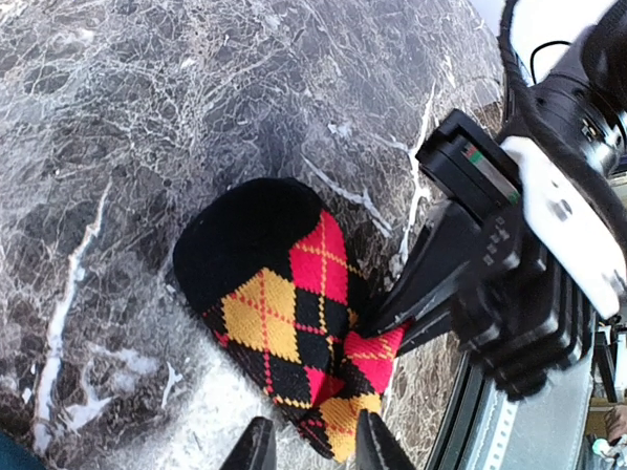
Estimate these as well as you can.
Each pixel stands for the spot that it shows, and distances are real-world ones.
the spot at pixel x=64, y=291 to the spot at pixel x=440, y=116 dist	29.1 cm
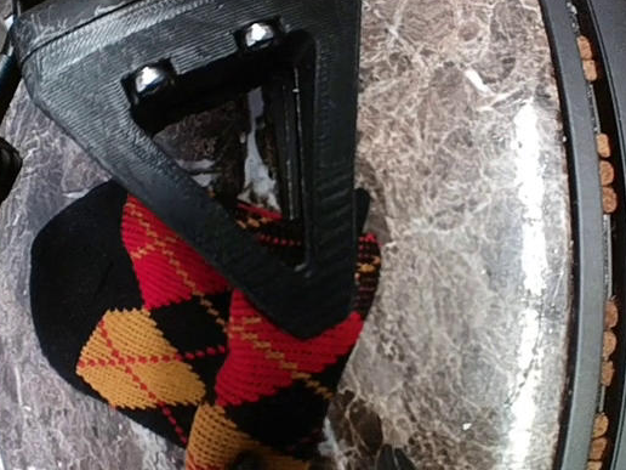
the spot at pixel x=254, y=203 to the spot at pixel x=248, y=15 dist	6.7 cm
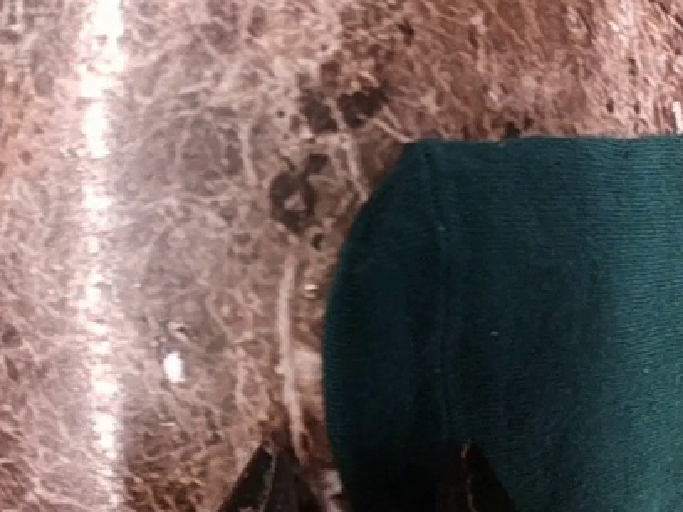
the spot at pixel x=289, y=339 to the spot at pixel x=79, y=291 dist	3.5 cm
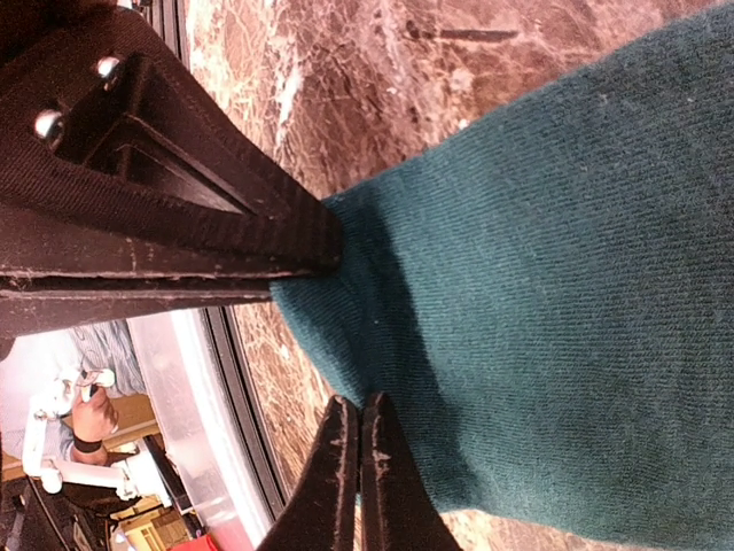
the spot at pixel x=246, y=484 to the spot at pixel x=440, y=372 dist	21.1 cm
